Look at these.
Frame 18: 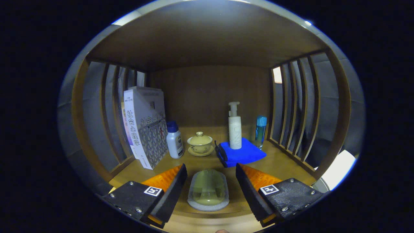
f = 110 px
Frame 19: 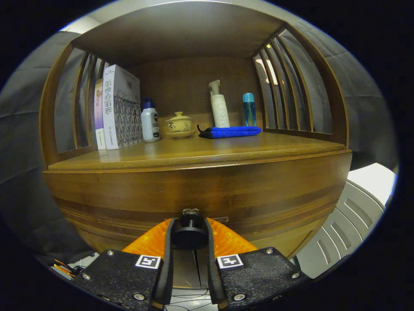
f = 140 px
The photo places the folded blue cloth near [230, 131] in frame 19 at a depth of 13 inches.
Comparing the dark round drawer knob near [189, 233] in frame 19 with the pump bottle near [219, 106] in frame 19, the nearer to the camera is the dark round drawer knob.
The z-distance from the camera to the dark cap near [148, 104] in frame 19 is 13 inches.
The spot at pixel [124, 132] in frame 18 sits 10 inches from the camera.
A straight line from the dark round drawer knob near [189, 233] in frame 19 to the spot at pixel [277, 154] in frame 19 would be 5 inches long.
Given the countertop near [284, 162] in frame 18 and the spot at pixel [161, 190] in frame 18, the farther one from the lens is the countertop near [284, 162] in frame 18.
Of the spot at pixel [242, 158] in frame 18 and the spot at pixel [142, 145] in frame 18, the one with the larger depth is the spot at pixel [242, 158] in frame 18.
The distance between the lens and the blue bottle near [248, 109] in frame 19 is 15 inches.
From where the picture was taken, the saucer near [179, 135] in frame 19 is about 14 inches away.
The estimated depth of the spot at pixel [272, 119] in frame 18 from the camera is 16 inches.
